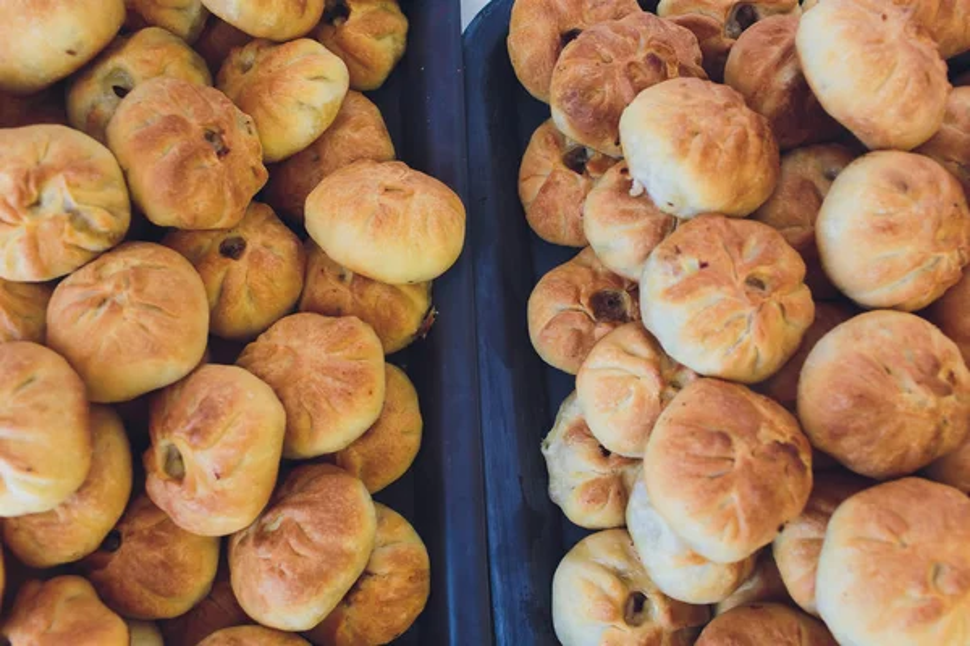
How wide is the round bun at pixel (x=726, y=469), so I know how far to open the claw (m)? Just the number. 0.085
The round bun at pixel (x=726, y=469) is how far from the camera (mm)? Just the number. 663
